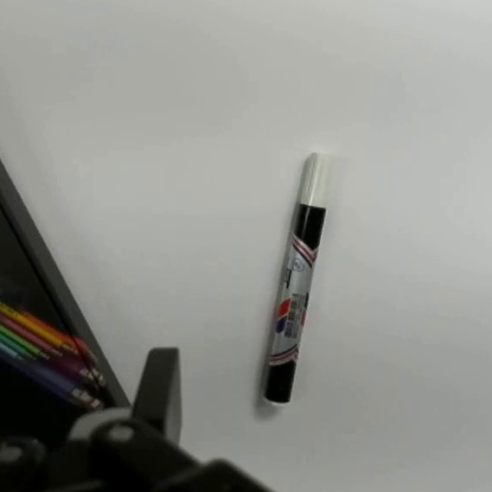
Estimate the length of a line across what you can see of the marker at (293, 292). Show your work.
True size ≈ 14.5 cm
Edges: (272, 404), (320, 155)
Apparent size = √((320 - 272)² + (404 - 155)²) = 254 px
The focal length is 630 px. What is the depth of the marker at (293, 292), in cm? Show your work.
Distance = focal length × true size / apparent size = 630 × 14.5 / 254 = 36.0 cm
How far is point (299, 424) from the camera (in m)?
0.389
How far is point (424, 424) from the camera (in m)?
0.396
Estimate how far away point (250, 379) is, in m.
0.379
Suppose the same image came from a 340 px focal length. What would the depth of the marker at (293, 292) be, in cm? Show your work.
Distance = focal length × true size / apparent size = 340 × 14.5 / 254 = 19.4 cm
